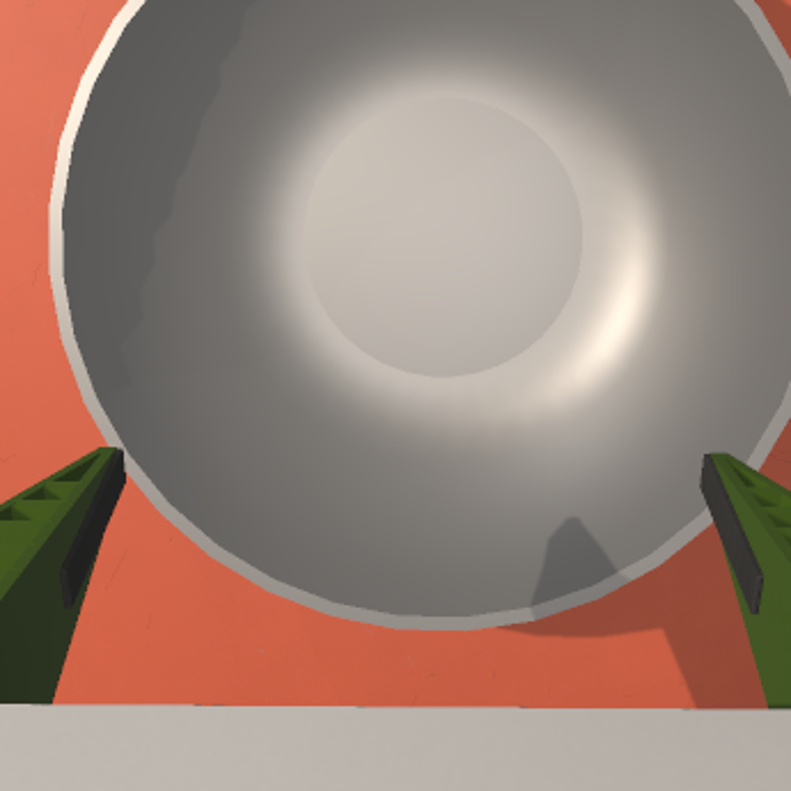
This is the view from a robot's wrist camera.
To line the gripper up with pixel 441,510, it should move 0.6 centimetres to the right and 6.7 centimetres down.
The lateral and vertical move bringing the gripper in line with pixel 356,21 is 1.5 centimetres to the left and 3.9 centimetres up.
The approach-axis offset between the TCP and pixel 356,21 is 13.2 centimetres.
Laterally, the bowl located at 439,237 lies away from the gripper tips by 0.5 centimetres to the right.
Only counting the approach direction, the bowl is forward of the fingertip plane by 11.9 centimetres.
